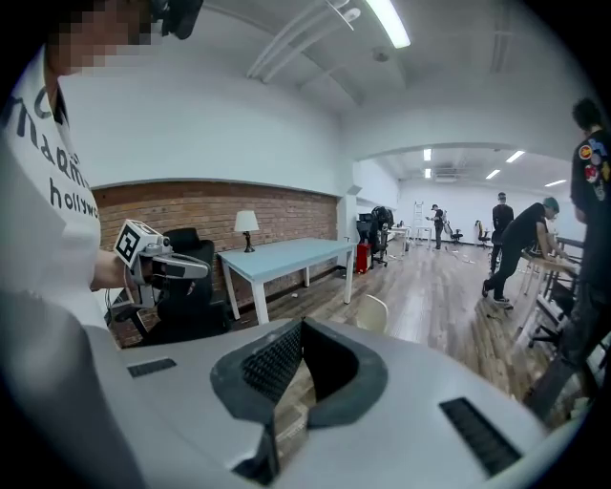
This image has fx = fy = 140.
The spot at pixel x=402, y=208: less than 10 m from camera?
Yes

How far does the camera sit from the spot at pixel x=383, y=281, in metres? Reply in plain English.
2.19 m or so.

Can you tell how far the spot at pixel x=323, y=145 is from the camera, in metres? Reply in plain English.
1.96 m, roughly.

